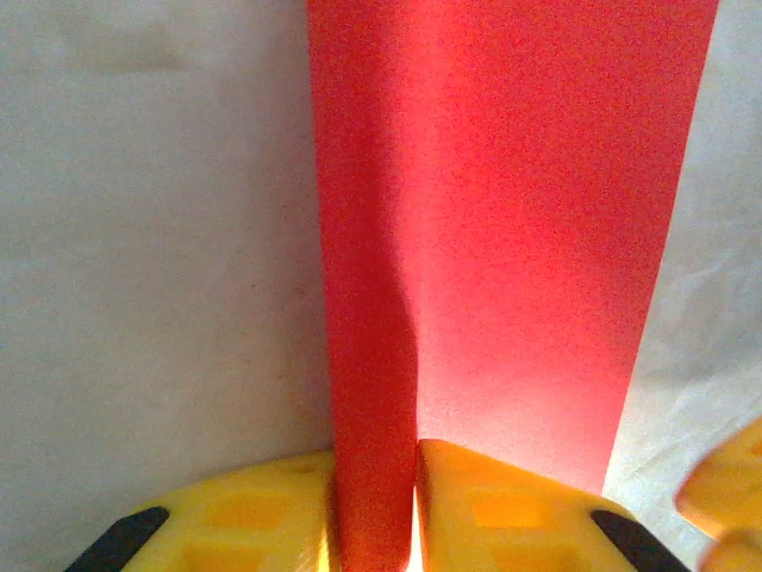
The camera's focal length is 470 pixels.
vertical gripper-frame offset to the paper at <524, 238>?
Answer: 4.2 cm up
Looking at the image, does the paper at <524, 238> sit to the right of the end effector?
Answer: yes
What's the approach-axis offset to the paper at <524, 238> from the fingertips?
Answer: 1.4 cm
